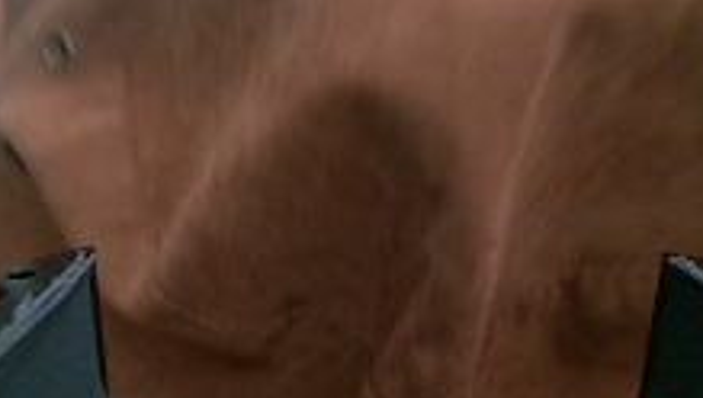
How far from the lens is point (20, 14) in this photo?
16.7cm

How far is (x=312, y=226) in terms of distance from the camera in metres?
0.112

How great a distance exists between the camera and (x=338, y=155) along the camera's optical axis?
10.6 centimetres

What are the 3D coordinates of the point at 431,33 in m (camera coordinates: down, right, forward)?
(-0.023, 0.011, 0.101)

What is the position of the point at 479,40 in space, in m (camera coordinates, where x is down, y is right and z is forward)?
(-0.022, 0.018, 0.100)

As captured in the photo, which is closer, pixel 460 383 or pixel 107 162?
pixel 460 383

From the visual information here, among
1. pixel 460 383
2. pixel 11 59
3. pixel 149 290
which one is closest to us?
pixel 460 383

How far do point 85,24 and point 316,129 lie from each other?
7.4 cm

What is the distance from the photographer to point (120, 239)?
13.0cm

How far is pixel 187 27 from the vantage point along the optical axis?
0.136m

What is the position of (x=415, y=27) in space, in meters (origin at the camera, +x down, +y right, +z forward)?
(-0.024, 0.009, 0.102)

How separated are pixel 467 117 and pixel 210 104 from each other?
53 mm

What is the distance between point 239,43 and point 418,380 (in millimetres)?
67

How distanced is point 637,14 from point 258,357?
8.1cm

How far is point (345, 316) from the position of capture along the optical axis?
116 mm

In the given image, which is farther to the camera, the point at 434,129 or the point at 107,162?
the point at 107,162

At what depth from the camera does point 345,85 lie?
0.335 feet

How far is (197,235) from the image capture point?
0.118 m

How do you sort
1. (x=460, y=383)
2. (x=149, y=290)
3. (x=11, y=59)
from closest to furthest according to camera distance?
1. (x=460, y=383)
2. (x=149, y=290)
3. (x=11, y=59)

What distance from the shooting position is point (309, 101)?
10.5 centimetres
